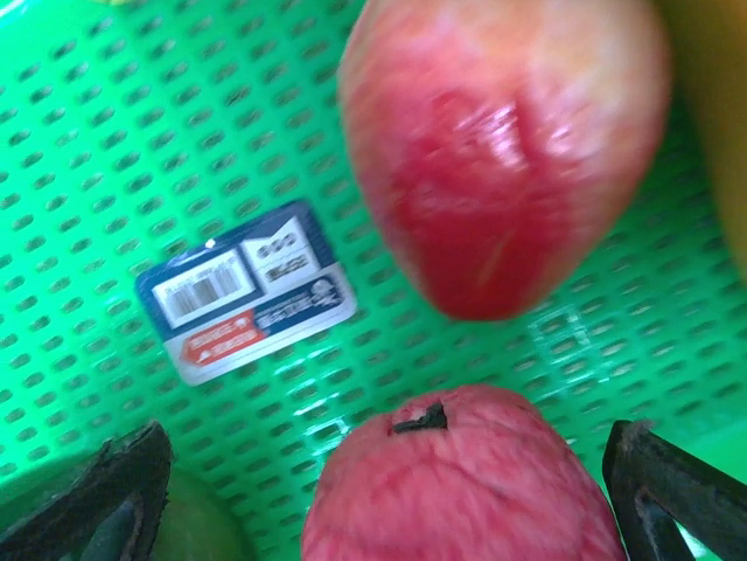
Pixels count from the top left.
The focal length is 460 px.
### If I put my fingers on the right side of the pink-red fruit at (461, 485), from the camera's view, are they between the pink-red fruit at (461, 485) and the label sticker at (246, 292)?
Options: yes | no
no

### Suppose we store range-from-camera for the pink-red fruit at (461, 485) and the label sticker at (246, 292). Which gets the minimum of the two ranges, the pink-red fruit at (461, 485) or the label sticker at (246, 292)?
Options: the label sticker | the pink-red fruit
the pink-red fruit

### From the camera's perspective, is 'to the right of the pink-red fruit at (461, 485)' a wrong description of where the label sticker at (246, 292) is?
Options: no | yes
yes

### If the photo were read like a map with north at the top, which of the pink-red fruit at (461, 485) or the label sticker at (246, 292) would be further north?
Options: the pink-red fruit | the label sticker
the label sticker

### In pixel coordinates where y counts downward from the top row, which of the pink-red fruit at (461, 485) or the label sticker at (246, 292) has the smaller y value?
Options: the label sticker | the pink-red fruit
the label sticker

